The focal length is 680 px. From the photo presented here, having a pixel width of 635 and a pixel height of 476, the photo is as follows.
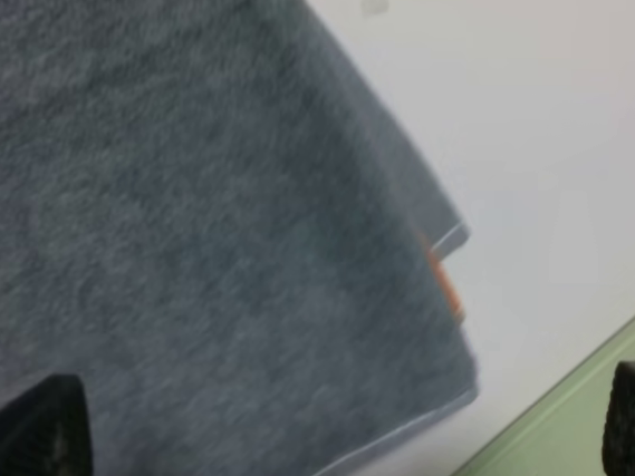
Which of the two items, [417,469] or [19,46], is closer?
[19,46]

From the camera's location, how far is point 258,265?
213 millimetres

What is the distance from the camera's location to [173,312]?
20.9cm

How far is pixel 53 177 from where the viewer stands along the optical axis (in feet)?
0.644

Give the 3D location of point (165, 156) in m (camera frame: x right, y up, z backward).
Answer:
(-0.045, 0.024, -0.203)

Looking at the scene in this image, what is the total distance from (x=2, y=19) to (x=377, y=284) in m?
0.131

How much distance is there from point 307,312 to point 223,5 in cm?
9.7

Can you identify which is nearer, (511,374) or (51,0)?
(51,0)

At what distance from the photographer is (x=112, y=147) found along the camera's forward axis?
0.199 m

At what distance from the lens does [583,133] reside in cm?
25.0

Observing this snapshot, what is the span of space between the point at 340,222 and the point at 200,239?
0.044 metres

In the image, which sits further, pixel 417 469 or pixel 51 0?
pixel 417 469

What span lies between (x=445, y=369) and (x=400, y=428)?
0.084 feet

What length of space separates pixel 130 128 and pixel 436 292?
0.352 feet

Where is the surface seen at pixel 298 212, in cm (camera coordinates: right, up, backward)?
(-0.6, 0.8, -21.2)

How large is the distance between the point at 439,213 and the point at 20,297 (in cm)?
13.6

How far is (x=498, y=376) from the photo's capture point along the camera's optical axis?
0.256 metres

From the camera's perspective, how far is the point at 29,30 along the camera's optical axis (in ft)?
0.623

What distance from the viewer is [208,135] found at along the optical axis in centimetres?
20.5

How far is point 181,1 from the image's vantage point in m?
0.199

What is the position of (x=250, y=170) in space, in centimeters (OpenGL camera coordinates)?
(-2.1, 2.1, -20.9)
